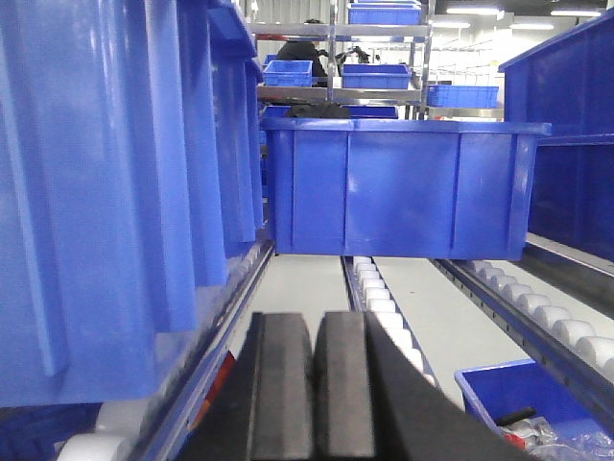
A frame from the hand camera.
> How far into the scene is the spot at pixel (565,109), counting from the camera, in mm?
about 748 mm
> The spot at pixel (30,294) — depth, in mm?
about 196 mm
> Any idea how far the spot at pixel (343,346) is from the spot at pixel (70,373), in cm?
about 16.2 cm
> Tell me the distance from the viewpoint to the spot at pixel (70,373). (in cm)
about 20.7 cm
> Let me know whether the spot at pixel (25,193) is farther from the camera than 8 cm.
yes
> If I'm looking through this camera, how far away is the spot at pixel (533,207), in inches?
about 30.3 in
